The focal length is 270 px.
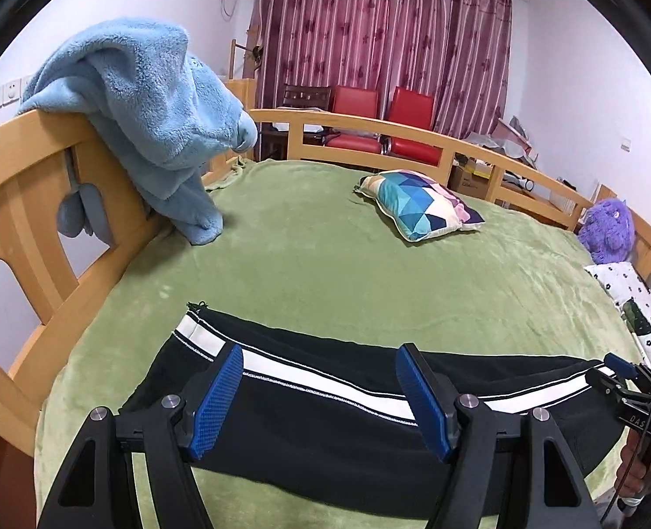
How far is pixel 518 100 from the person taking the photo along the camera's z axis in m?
1.80

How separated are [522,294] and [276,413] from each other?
0.67 meters

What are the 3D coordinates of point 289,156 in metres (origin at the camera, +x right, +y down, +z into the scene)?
(-0.155, -0.471, 1.107)

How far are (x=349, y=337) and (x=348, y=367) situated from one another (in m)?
0.07

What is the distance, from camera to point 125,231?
487 millimetres

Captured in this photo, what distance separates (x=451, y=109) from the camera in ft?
6.56

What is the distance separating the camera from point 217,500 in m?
0.20

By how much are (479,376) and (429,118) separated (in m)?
2.20

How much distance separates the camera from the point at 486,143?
181.9 cm

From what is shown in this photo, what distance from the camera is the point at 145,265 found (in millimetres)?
500

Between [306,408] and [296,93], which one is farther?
[296,93]

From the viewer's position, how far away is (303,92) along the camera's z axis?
1989 mm

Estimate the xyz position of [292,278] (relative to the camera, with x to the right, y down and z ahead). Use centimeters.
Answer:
(-6.5, 2.9, 53.6)

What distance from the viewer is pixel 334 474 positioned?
234 mm

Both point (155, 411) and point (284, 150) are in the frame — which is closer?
point (155, 411)

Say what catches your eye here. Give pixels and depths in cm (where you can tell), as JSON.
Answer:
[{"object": "spotted pillow", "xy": [635, 297]}, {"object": "purple plush toy", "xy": [609, 232]}, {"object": "patterned cushion", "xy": [420, 210], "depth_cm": 71.1}, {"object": "green bed", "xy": [346, 271], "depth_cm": 57.3}, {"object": "blue fleece garment", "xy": [149, 104], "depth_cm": 27.8}, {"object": "wooden bed rail", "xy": [26, 183]}]

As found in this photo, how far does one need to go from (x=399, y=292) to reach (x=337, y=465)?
366 millimetres

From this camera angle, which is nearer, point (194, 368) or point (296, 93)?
point (194, 368)
